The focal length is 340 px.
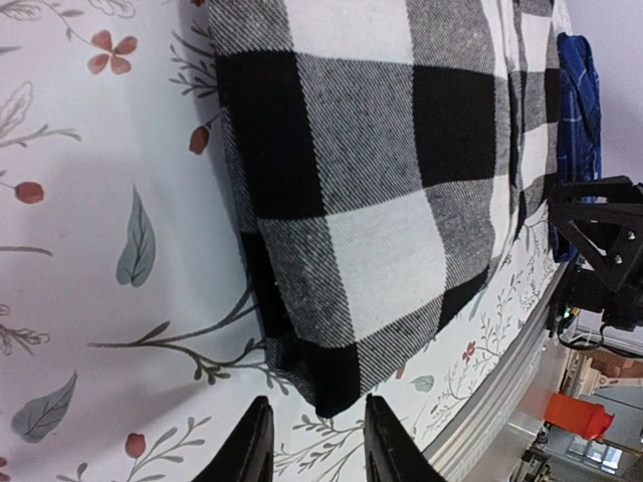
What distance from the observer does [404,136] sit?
0.094m

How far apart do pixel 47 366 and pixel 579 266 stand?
1.955 feet

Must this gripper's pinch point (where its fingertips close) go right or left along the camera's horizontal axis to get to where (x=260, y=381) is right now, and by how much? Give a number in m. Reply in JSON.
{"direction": "left", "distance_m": 0.021}

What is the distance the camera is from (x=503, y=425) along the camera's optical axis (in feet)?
1.133

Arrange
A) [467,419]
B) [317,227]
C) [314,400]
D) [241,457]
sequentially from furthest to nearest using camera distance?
[467,419] > [314,400] > [317,227] > [241,457]

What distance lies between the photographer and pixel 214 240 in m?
0.099

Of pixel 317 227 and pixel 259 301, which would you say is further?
pixel 259 301

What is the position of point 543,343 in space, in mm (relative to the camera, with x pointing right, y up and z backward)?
(304, -145, -380)

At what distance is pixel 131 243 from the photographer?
8.3 cm

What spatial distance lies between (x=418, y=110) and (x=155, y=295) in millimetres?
94

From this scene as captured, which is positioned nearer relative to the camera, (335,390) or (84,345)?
(84,345)

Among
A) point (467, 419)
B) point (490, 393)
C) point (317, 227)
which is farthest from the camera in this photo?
point (490, 393)

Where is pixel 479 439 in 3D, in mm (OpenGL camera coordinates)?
(169, -212, -288)

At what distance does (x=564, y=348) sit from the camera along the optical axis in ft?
1.866

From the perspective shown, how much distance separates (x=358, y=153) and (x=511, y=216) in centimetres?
9.9

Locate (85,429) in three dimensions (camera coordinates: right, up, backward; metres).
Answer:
(-0.072, -0.060, -0.078)

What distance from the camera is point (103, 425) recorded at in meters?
0.081

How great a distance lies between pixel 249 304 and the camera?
10.9 cm

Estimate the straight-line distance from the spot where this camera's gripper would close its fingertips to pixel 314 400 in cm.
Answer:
0.9

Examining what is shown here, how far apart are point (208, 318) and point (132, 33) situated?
0.286ft

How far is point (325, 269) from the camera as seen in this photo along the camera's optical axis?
0.086 metres

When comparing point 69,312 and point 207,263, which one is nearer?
point 69,312

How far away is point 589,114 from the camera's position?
28.0cm

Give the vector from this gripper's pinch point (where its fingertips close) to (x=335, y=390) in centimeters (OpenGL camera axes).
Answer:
(0.5, 0.5, -0.5)

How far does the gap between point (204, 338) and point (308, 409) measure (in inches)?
2.41

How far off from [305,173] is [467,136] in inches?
2.60

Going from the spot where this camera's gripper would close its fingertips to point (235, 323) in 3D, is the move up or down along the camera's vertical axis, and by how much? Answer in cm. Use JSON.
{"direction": "up", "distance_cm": 2.3}
